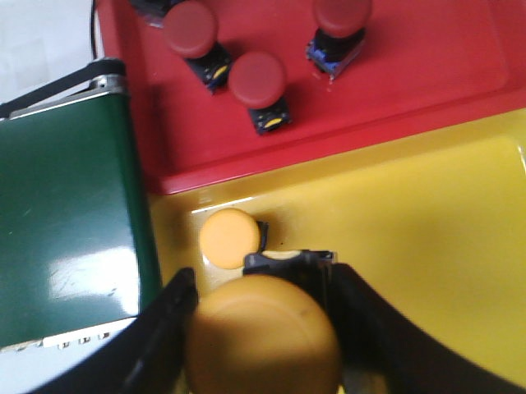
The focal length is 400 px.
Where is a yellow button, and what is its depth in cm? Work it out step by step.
Position in the image: (228, 235)
Endpoints: (207, 259), (250, 216)
Size in the image = sqrt((250 - 207)^2 + (259 - 216)^2) = 61 px
True size ≈ 3.7 cm
Distance = focal length * true size / size in the image = 400 * 3.7 / 61 = 24.3 cm
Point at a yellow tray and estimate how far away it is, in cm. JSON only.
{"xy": [422, 211], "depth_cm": 31.5}
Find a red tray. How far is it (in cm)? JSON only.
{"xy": [440, 63], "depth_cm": 32.7}
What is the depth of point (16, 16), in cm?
37.3
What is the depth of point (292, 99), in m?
0.334
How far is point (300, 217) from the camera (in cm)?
32.4
